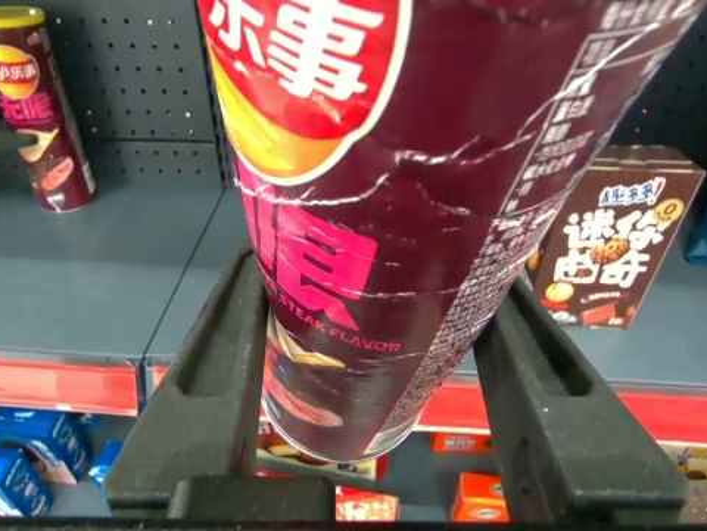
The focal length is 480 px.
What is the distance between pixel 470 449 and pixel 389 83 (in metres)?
0.696

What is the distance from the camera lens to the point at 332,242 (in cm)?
6.9

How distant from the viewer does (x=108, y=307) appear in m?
0.429

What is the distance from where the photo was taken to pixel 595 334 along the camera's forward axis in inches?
16.04

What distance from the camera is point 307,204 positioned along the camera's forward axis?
2.60 inches

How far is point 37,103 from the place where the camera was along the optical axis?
0.455m

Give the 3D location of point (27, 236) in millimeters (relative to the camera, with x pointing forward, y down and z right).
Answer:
(504, -31, -354)

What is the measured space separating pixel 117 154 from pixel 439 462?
58.3cm

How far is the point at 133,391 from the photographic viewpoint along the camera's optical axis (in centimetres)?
37.6

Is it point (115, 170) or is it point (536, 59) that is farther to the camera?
point (115, 170)

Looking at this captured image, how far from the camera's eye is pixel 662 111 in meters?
0.539

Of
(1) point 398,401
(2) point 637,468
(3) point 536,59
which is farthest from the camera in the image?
(1) point 398,401

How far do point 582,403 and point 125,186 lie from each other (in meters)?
0.597

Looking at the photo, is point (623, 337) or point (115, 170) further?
point (115, 170)

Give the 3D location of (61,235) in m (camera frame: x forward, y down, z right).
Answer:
(0.506, -0.033, -0.317)

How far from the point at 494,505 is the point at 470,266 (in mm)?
573

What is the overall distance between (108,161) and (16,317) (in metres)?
0.246

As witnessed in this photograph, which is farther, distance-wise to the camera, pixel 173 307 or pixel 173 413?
pixel 173 307

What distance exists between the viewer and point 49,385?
0.376 meters

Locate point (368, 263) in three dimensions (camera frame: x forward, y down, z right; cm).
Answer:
(7.1, 0.0, 0.2)

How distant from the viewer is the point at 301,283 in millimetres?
81

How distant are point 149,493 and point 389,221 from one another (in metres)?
0.048

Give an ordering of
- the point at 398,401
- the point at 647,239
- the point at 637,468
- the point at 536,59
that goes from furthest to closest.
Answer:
1. the point at 647,239
2. the point at 398,401
3. the point at 637,468
4. the point at 536,59
